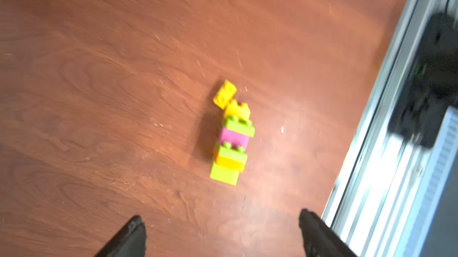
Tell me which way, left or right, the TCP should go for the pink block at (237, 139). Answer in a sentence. Relative to the end effector, the pink block at (237, 139) falls on the right.
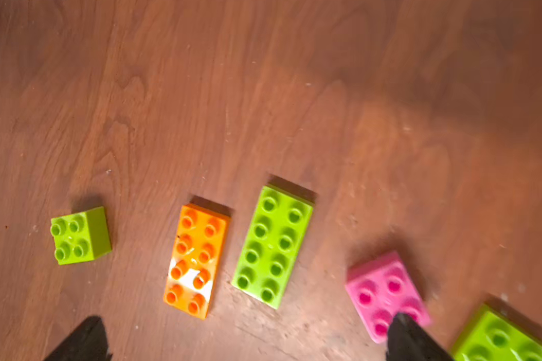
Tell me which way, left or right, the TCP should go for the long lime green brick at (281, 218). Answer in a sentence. Relative to the end effector, the long lime green brick at (281, 218) falls on the right.
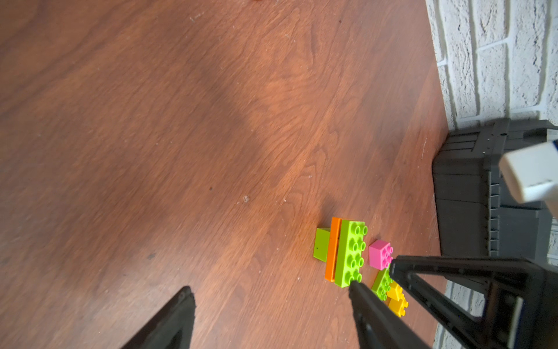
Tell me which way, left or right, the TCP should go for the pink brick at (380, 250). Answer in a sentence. Relative to the end effector, the pink brick at (380, 250) falls on the right.
